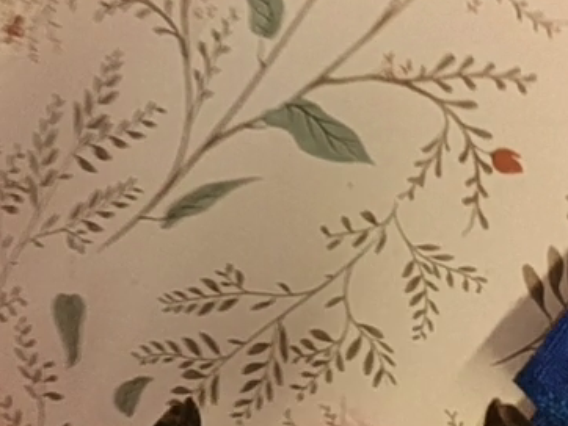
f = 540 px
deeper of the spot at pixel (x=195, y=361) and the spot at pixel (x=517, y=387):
The spot at pixel (x=195, y=361)
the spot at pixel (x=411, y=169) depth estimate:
164 millimeters
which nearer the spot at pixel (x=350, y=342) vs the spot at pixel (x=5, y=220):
The spot at pixel (x=350, y=342)
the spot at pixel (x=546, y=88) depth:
149 millimeters
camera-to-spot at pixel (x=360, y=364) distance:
168 millimeters
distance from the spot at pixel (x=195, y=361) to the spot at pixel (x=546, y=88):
151 millimeters
